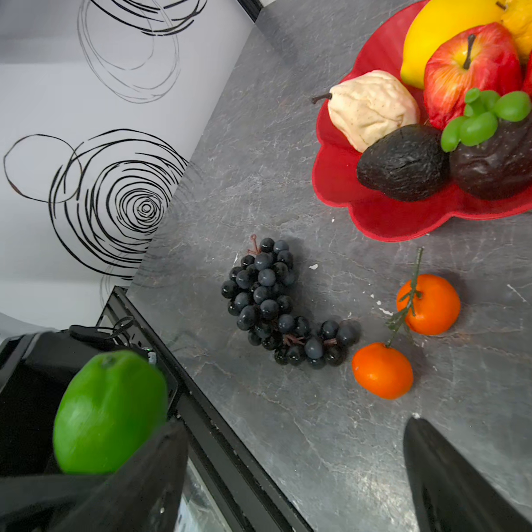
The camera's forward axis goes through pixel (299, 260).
Question: State the position of the black avocado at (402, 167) relative to the fingertips of the gripper as x, y, z values in centimetres, with the camera axes being x right, y up, z backward.
Answer: (8.8, 12.3, -14.3)

